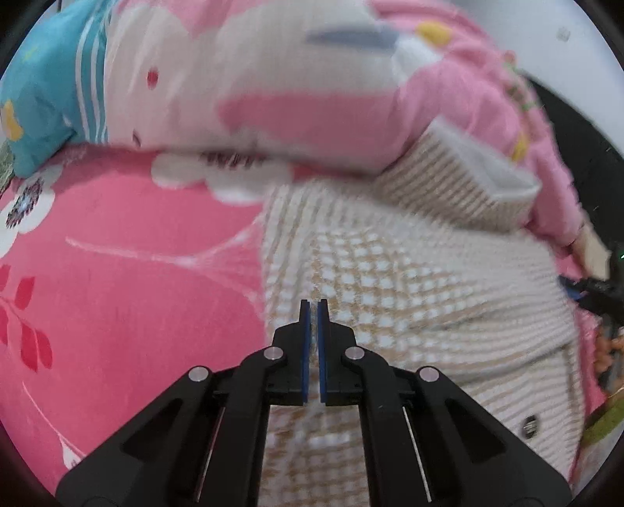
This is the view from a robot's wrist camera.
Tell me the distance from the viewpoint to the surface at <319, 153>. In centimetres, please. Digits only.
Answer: 26.0
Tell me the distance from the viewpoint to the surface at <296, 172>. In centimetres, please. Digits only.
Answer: 28.1
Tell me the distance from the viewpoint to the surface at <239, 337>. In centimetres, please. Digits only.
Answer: 15.5
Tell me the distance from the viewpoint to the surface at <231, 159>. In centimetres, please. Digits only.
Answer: 28.4
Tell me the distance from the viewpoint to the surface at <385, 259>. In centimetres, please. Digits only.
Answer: 19.8
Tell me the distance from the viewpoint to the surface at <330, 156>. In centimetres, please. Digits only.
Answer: 26.3
